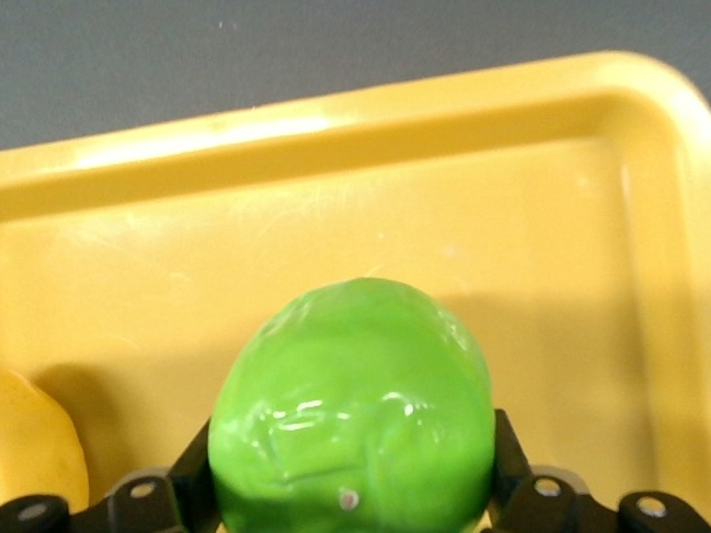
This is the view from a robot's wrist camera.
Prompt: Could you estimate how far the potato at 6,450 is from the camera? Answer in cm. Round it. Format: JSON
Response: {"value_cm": 20}

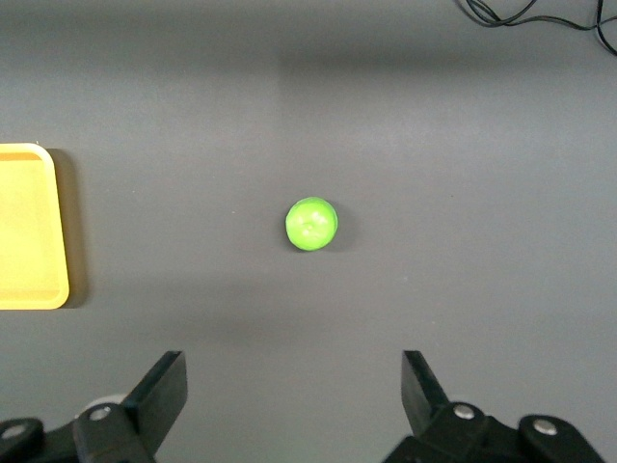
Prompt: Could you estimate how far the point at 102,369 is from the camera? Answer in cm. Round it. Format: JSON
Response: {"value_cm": 65}

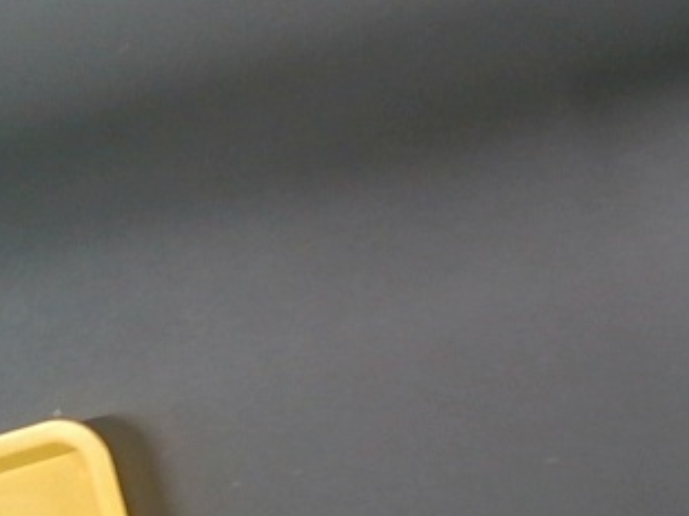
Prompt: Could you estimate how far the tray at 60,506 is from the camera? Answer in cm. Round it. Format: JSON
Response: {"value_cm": 61}

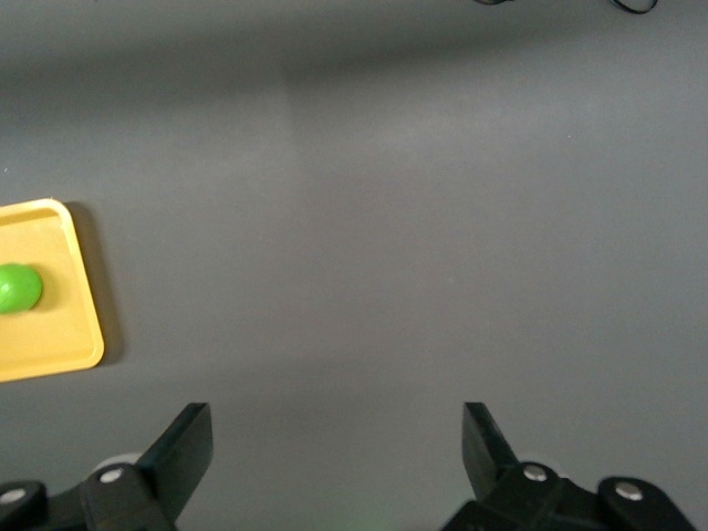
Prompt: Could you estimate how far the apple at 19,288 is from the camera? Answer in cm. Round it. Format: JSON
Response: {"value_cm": 63}

